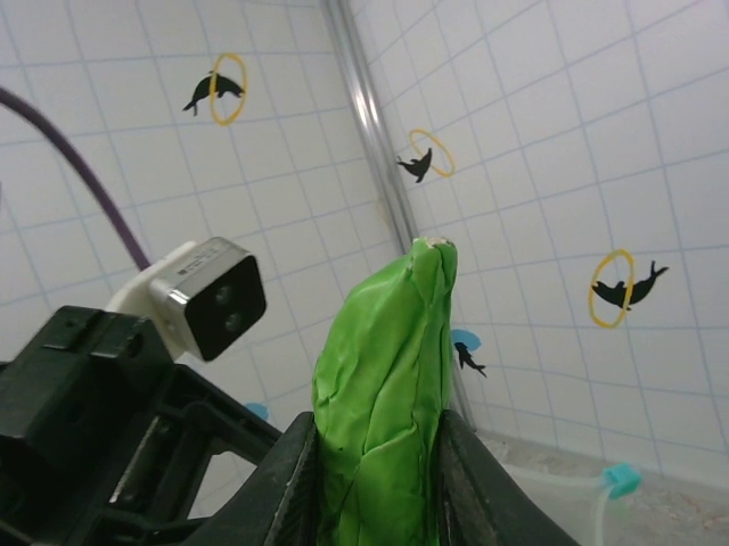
which nearer the cucumber located at (382, 365) or the point at (98, 22): The cucumber located at (382, 365)
measured depth of the point at (231, 97): 0.664 m
the point at (704, 145) z distance from camera: 0.436 m
the point at (567, 168) to the point at (131, 353) depth separation: 0.416 m
